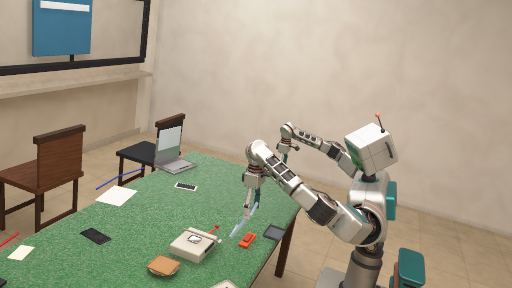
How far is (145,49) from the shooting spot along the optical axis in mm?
5293

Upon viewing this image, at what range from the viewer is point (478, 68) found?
14.028ft

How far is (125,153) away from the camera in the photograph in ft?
12.155

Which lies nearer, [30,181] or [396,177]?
[30,181]

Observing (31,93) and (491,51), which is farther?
(491,51)

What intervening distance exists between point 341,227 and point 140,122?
456.1 cm

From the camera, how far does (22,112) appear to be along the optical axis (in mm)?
3791

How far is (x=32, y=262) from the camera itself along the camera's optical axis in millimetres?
1712

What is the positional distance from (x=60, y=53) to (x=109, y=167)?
1.277m

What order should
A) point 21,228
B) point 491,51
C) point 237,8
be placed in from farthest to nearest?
point 237,8
point 491,51
point 21,228

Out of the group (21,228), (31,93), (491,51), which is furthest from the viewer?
(491,51)

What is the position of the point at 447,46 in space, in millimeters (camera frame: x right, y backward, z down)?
(2017, -4326, -1027)

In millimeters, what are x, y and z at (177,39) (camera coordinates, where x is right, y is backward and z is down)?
(-1028, -5380, -1369)

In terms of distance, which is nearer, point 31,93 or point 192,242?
point 192,242

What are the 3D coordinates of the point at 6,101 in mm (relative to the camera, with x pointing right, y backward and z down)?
(-2189, -3604, -373)

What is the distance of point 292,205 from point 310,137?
0.458m

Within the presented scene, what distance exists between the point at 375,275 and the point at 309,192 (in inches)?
34.21

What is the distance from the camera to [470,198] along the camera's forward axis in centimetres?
460.5

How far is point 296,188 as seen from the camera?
1.509 meters

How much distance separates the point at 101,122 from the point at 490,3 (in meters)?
4.404

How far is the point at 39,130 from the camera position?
13.233ft

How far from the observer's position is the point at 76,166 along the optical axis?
312.9cm

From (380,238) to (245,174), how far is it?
0.658 metres
